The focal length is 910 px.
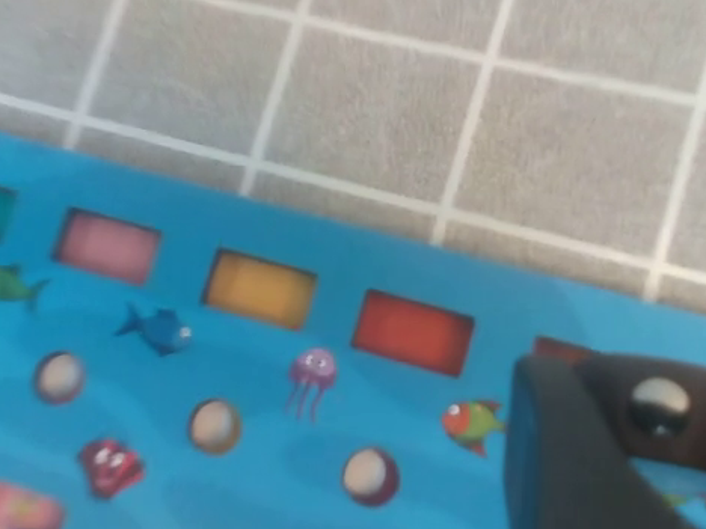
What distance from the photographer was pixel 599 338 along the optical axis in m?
0.202

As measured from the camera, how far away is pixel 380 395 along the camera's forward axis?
8.08 inches

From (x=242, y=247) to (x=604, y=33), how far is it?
10.1cm

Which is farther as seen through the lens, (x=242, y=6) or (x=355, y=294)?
(x=242, y=6)

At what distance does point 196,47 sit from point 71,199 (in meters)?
0.051

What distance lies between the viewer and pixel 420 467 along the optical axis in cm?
20.2

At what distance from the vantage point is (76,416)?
0.696ft

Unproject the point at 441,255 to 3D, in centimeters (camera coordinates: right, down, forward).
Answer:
(2.0, -0.2, 20.9)

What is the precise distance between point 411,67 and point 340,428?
0.090 m

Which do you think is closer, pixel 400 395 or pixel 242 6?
pixel 400 395

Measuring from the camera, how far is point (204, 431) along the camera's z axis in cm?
20.8

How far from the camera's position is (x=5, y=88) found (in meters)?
0.239

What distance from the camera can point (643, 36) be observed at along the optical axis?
0.725 feet

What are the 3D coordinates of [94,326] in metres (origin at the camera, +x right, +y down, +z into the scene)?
(-0.062, 0.015, 0.216)

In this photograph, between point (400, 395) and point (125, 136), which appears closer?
point (400, 395)

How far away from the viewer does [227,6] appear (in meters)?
0.236

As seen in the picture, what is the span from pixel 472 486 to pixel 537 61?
102mm

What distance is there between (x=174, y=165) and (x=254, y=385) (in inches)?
2.42

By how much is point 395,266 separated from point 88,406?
0.079 meters

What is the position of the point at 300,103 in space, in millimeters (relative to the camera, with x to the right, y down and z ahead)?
(-13, -41, 229)

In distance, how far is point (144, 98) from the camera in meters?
0.234
